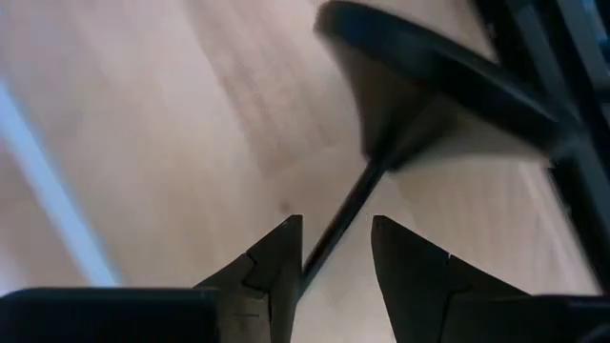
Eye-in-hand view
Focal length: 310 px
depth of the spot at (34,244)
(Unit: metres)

0.159 m

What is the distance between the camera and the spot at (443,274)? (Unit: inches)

2.5 in

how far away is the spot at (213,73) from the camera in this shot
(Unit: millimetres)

128 mm

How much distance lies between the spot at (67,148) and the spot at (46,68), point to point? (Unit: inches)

1.5 in

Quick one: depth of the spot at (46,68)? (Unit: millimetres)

142 mm

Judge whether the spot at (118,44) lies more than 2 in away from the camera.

yep

